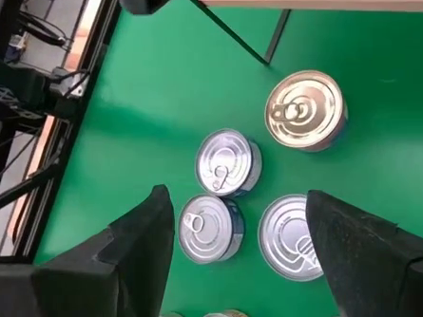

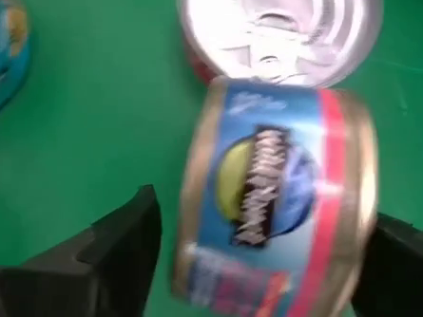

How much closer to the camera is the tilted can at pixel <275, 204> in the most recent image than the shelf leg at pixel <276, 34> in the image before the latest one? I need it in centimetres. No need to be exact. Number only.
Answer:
35
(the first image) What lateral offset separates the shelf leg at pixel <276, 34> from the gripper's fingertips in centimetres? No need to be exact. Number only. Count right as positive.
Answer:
+8
